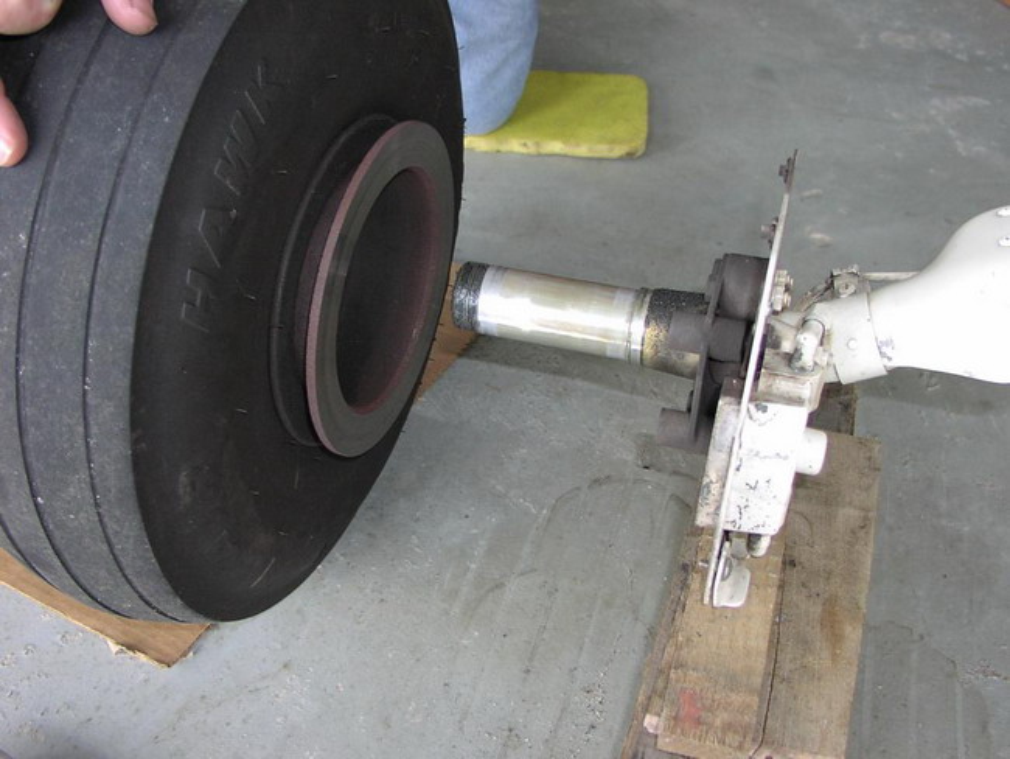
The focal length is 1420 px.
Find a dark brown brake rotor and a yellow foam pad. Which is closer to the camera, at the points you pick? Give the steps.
Dark brown brake rotor: pixel (379, 286), depth ≈ 79.3 cm
Yellow foam pad: pixel (574, 117), depth ≈ 115.5 cm
Comparison: 79.3 < 115.5
Answer: dark brown brake rotor
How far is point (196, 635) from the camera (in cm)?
80.3
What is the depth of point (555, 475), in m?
0.88
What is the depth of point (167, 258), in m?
0.61
